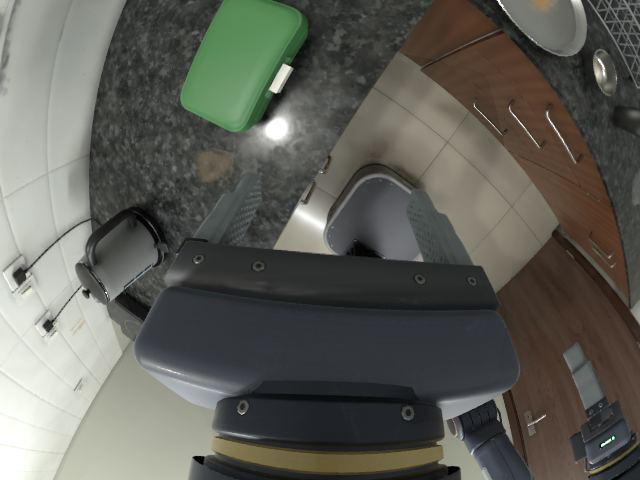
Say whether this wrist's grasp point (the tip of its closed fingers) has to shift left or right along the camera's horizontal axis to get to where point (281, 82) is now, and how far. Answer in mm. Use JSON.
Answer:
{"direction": "left", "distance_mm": 64}

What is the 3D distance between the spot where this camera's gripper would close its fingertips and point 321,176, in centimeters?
114.9

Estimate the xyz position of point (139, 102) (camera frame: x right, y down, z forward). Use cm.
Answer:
(-38.6, -29.4, 36.6)

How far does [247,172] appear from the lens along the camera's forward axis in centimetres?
42.8

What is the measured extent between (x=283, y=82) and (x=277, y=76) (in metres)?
0.023

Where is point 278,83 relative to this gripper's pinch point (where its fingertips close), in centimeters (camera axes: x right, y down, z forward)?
(-6.8, -18.6, 13.0)

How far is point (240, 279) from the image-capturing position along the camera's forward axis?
0.224 feet

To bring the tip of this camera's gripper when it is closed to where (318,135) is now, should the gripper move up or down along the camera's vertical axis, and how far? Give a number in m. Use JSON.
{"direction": "up", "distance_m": 0.140}

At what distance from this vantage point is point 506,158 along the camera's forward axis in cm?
103.3

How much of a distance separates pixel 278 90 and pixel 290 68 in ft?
0.138

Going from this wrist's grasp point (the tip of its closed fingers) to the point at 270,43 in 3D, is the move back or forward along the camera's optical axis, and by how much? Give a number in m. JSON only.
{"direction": "forward", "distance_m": 0.087}

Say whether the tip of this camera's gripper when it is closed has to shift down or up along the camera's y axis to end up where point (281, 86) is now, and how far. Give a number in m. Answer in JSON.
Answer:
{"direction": "up", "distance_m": 0.195}

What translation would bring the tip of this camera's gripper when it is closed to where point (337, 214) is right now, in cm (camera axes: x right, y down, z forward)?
(6.8, -8.3, 93.5)

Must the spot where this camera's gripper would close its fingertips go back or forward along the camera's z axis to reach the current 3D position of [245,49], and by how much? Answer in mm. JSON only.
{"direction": "forward", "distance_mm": 92}

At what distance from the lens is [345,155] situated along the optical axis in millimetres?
1193

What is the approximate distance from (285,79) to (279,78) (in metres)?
0.023

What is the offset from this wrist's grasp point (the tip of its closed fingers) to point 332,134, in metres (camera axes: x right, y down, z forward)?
(0.010, -0.140, 0.214)

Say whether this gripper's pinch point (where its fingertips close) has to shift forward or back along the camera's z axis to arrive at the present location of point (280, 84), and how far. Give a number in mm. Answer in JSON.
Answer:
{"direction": "forward", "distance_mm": 130}

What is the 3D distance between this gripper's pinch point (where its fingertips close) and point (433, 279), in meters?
0.102

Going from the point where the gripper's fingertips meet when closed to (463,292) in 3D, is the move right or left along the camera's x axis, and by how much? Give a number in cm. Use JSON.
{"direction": "right", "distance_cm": 3.6}
